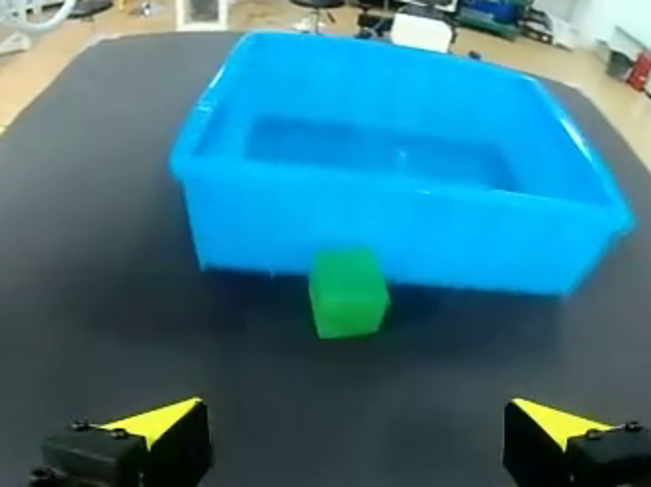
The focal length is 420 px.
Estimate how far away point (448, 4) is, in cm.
201.3
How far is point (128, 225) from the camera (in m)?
0.21
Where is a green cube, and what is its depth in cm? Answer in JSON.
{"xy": [345, 294], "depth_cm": 17.9}
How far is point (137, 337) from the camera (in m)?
0.17
